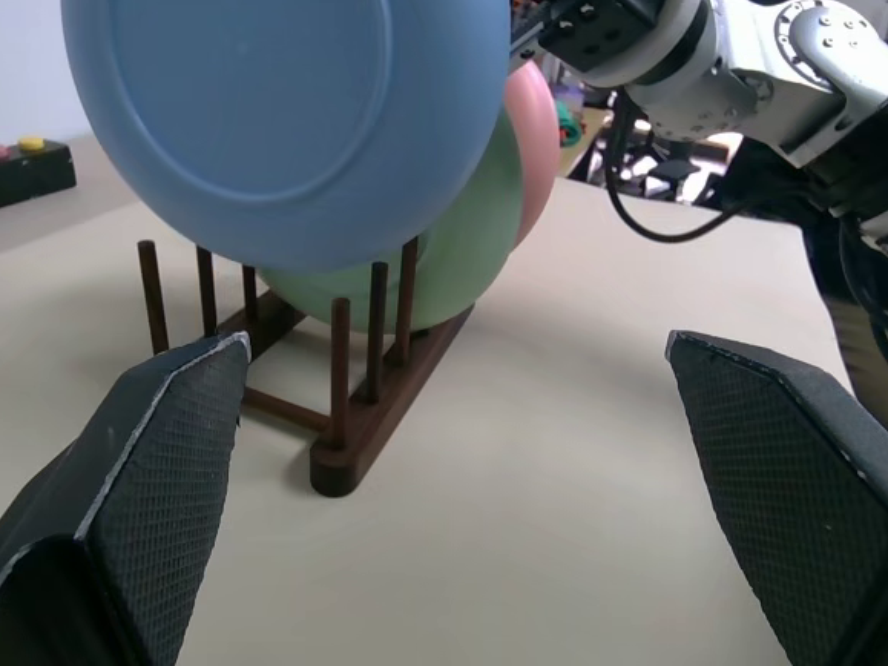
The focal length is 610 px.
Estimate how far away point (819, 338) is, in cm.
43.6
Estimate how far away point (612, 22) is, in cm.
24.2
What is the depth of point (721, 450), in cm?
8.6
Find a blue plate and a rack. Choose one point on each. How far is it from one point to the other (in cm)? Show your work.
Blue plate: pixel (374, 36), depth ≈ 17.8 cm
Rack: pixel (364, 416), depth ≈ 29.5 cm
Gap in the image plane ≈ 13.4 cm
Depth gap = 29.5 - 17.8 = 11.7 cm
Total distance = √(gap in the image plane² + depth gap²) = √(13.4² + 11.7²) = 17.8 cm
